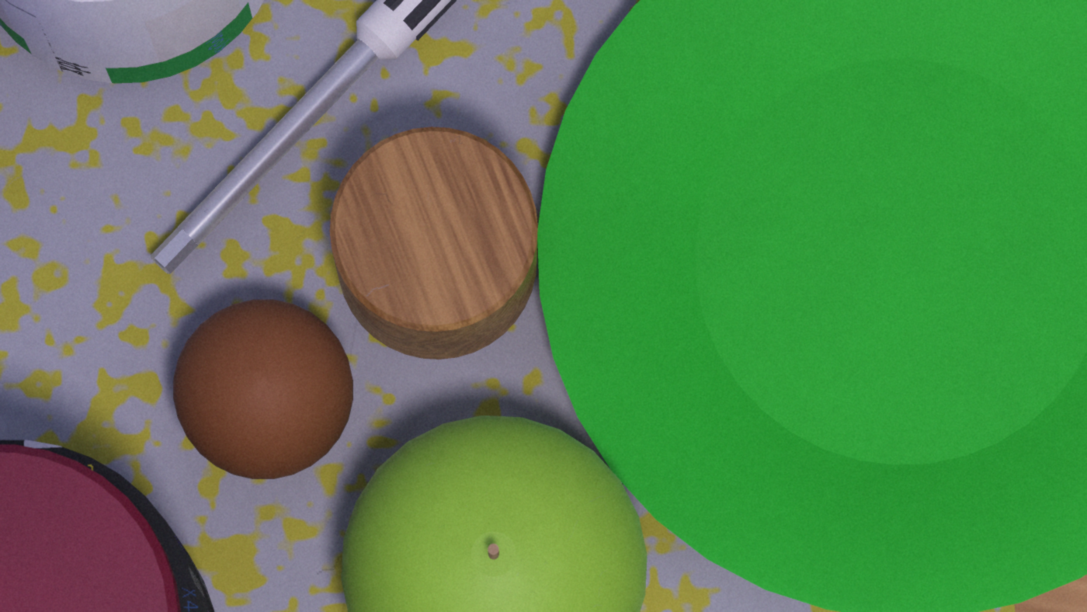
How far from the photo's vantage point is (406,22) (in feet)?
3.56

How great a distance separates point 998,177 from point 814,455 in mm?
82

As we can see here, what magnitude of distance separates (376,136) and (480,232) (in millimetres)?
62

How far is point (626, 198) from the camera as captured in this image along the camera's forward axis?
3.540 feet

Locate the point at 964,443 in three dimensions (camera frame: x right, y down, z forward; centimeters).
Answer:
(10.2, 3.3, 107.8)

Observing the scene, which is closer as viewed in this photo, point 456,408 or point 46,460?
point 46,460

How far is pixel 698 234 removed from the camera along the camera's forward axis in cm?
108.5

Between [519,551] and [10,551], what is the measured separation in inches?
4.55

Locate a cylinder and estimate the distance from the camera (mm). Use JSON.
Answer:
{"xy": [435, 242], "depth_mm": 1042}

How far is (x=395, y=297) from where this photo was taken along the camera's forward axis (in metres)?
1.04

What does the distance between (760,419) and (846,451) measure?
0.02 meters

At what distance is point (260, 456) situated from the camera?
1.05 meters

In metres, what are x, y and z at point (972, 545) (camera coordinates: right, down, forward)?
(0.102, 0.057, 1.065)

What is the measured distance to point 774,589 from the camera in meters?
1.06

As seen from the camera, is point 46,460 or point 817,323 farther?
point 817,323

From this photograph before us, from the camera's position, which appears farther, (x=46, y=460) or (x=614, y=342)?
(x=614, y=342)

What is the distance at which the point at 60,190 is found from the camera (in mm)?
1090

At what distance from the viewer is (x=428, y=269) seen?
1.04 m
